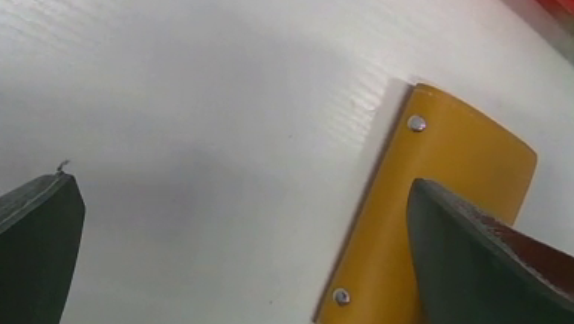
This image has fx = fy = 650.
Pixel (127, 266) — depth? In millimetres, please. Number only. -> 214
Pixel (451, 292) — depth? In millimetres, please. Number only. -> 115
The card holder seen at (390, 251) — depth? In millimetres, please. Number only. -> 251
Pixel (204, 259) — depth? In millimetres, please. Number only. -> 229
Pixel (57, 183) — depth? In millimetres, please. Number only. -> 134
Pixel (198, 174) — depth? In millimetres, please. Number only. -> 220
